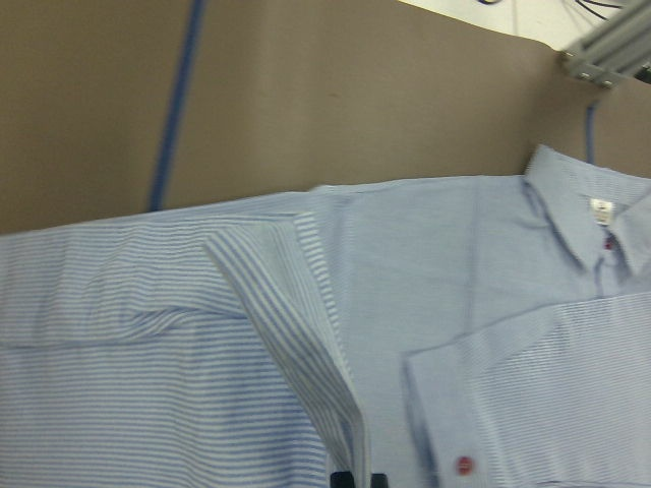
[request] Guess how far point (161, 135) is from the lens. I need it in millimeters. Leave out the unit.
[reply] 335
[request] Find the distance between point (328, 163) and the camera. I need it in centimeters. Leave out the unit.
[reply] 37.4
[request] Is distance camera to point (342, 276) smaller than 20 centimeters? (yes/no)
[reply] no
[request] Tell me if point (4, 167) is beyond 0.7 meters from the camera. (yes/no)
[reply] no
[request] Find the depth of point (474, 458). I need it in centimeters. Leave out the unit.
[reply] 35.2
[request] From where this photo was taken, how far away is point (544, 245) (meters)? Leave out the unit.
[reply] 0.429
